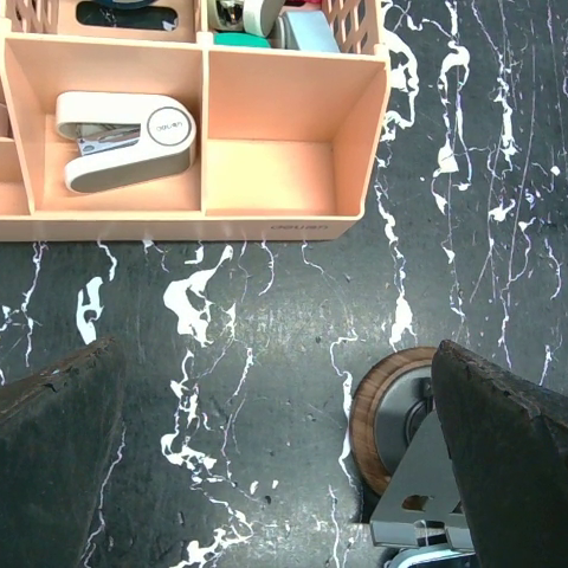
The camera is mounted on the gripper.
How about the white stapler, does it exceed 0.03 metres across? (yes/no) yes
